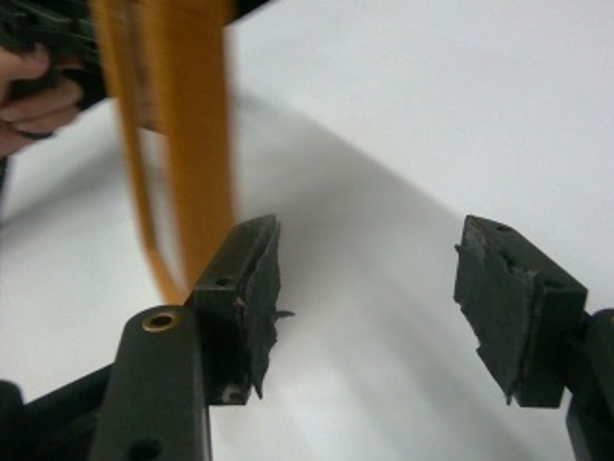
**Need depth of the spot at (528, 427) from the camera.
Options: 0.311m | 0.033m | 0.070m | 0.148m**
0.148m

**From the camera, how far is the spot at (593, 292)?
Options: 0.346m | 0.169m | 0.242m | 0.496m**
0.169m

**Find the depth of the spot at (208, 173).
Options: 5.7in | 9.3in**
5.7in

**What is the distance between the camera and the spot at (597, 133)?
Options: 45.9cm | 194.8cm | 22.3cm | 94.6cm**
22.3cm

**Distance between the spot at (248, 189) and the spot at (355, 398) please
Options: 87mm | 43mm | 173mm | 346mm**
173mm

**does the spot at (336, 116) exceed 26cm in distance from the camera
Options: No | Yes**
Yes

